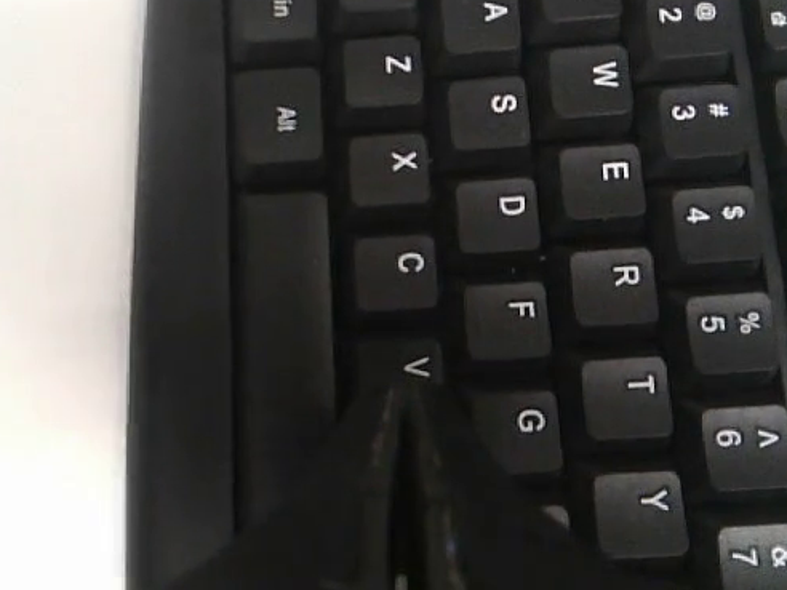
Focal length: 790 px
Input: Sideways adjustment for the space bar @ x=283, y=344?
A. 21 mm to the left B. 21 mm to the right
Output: A
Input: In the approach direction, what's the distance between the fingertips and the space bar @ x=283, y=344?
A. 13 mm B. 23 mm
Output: B
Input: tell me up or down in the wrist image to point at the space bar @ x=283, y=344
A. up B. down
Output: A
